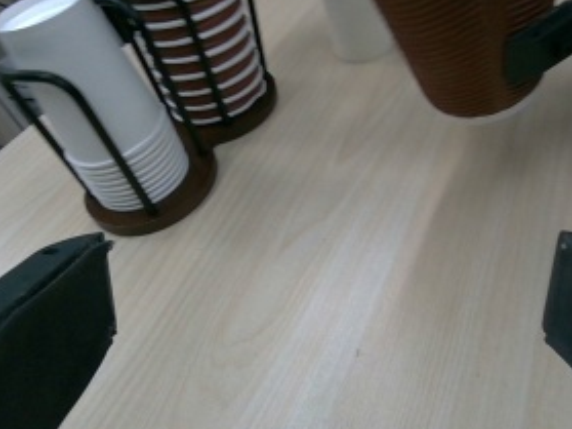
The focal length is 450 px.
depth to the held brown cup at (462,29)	18.2 cm
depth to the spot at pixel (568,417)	19.2 cm
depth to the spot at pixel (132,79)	28.3 cm
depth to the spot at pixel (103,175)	30.0 cm
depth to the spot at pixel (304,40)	46.1 cm
